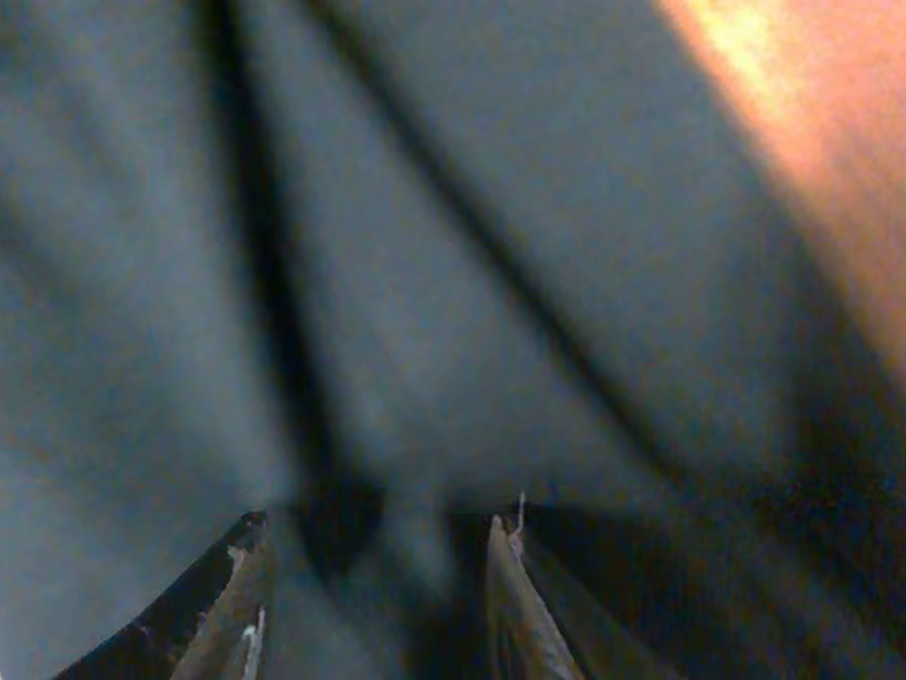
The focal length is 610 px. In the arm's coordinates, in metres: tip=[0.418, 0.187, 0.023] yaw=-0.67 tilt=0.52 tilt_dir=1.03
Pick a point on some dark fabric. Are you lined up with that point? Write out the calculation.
Dark fabric: at (6, 138)
Where the gripper would land: (385, 542)
Gap right in the image ≈ -0.076 m
Gap up in the image ≈ 0.077 m
Image right, in the arm's axes = (cos(yaw), sin(yaw)) = (cos(-0.67), sin(-0.67)) = (0.784, -0.621)
Image up, in the arm's axes = (-sin(yaw), cos(yaw)) = (0.621, 0.784)
Move = gap right × image right + gap up × image up = -0.076 × (0.784, -0.621) + 0.077 × (0.621, 0.784) = (-0.012, 0.108) m
Goal = tip + move = (0.418, 0.187) + (-0.012, 0.108) = (0.406, 0.295) m
Length of the move = √((-0.012)² + 0.108²) = 0.109 m
Lined up (within 0.02 m)? 0.109 ≥ 0.02, so no
